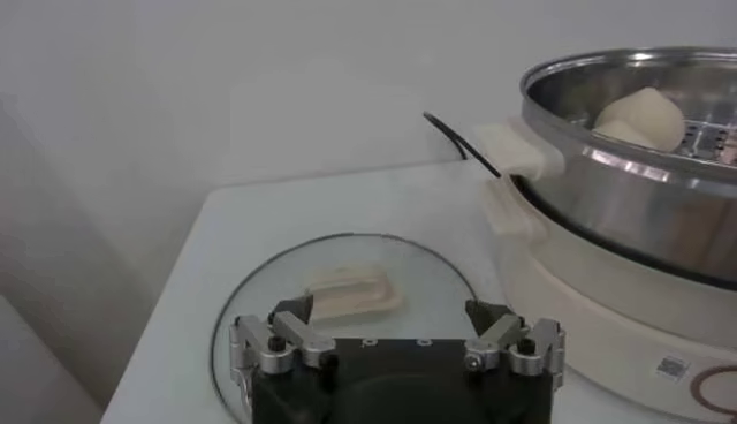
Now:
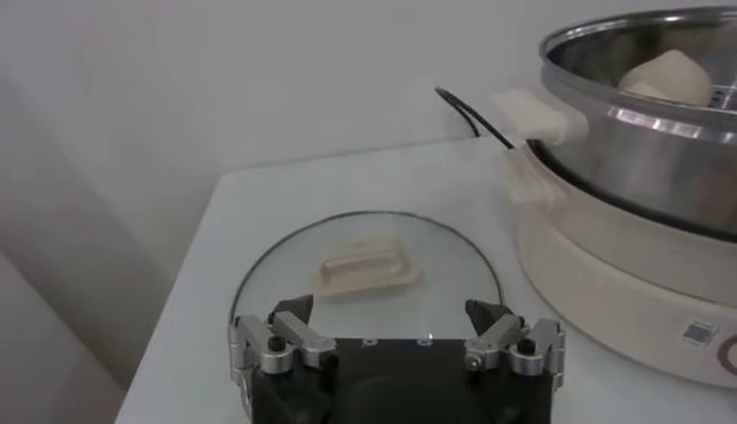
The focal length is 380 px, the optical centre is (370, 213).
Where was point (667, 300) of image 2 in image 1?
[642, 334]
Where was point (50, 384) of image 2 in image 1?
[20, 408]
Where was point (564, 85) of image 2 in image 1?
[543, 123]
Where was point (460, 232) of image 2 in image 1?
[444, 257]
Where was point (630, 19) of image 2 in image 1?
[608, 55]
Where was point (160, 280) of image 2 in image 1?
[143, 297]
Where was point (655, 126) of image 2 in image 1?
[627, 168]
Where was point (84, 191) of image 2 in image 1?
[67, 207]
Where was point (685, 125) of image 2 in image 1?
[655, 169]
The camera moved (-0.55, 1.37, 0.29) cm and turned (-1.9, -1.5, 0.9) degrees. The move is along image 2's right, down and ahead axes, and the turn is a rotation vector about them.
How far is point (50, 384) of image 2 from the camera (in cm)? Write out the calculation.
Match in image 1: (20, 408)
Lens distortion: small
Without the rotation = (20, 408) rotated by (1.9, 1.5, -0.9) degrees = (46, 393)
Disparity in y = 393 - 384 = 9 px, too small to triangulate
Depth: about 54.9 cm
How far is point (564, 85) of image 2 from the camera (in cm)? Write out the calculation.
Match in image 1: (543, 123)
Lens distortion: small
Without the rotation = (543, 123) rotated by (1.9, 1.5, -0.9) degrees = (555, 106)
Disparity in y = 106 - 85 = 21 px
Pixels from centre = 106 - 213 = -107 px
Depth = (focal length * move down - pixels from centre * move ahead) / disparity = (380 * 1.37 - (-107) * 0.29) / 21 = (520.6 - (-31.03)) / 21 = 551.63 / 21 = 26.3 cm
